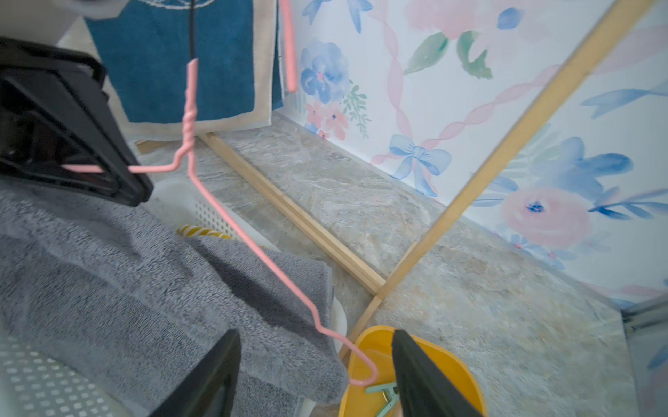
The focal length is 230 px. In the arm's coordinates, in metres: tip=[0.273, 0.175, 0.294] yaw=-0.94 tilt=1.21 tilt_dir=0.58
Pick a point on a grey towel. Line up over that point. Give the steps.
Grey towel: pixel (96, 240)
Where the gripper would land: (296, 394)
Error right in the image: about -0.186 m
Error up in the image: about 0.088 m
Image right, in the arm's axes = (cos(yaw), sin(yaw)) = (cos(-0.94), sin(-0.94)) = (0.590, -0.808)
Image up, in the arm's axes = (-sin(yaw), cos(yaw)) = (0.808, 0.590)
Move = error right * image right + error up * image up = -0.186 * (0.590, -0.808) + 0.088 * (0.808, 0.590) = (-0.039, 0.202) m
Goal = tip + move = (0.273, 0.175) + (-0.039, 0.202) = (0.234, 0.377) m
Length of the move = sqrt((-0.039)^2 + 0.202^2) = 0.206 m
Lined up before moving (within 0.02 m)? 0.206 >= 0.02, so no
